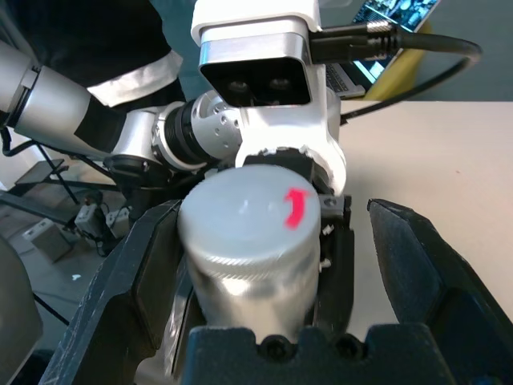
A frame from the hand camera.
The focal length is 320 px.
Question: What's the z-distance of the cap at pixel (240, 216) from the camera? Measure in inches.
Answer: 4 in

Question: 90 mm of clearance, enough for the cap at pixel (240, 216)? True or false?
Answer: true

